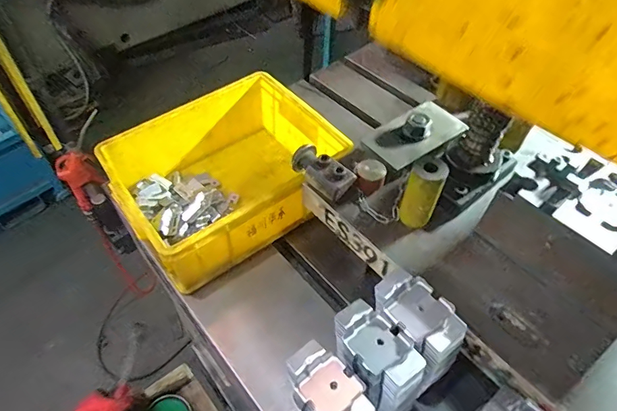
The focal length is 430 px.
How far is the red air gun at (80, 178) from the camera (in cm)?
80.0
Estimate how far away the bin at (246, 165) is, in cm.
72.9
